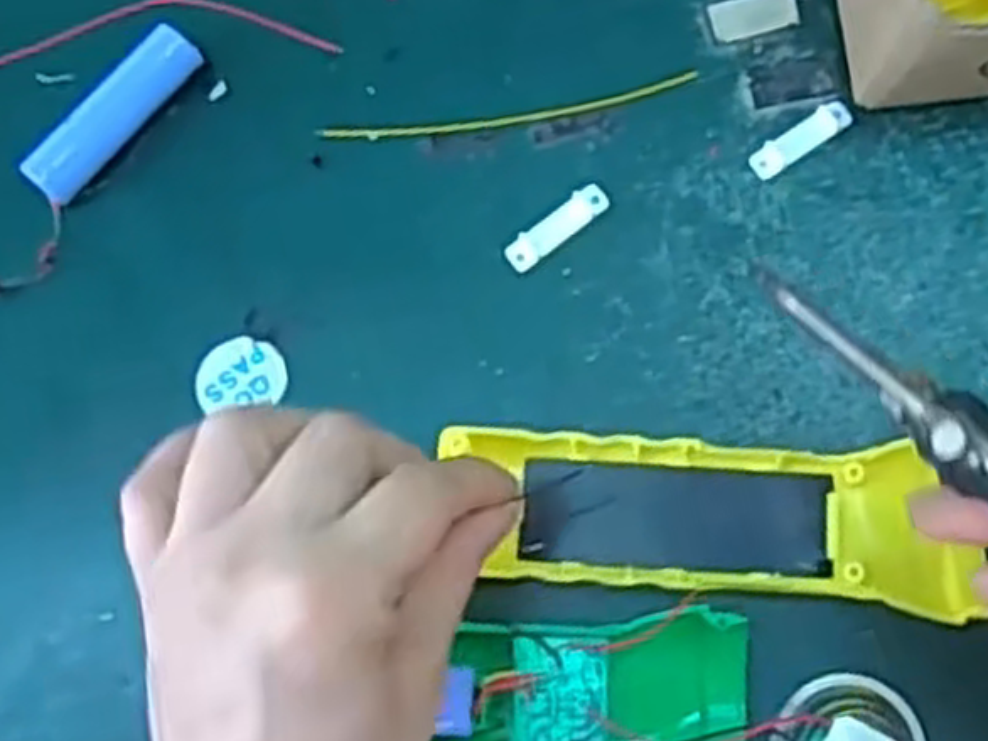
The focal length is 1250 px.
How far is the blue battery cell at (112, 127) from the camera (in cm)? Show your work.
Opposite edges: (189, 38), (38, 191)
Real size ≈ 7.0 cm
Apparent size = √((189 − 38)² + (191 − 38)²) = 215 px
Depth = focal length × real size / apparent size = 1250 × 7.0 / 215 = 40.7 cm
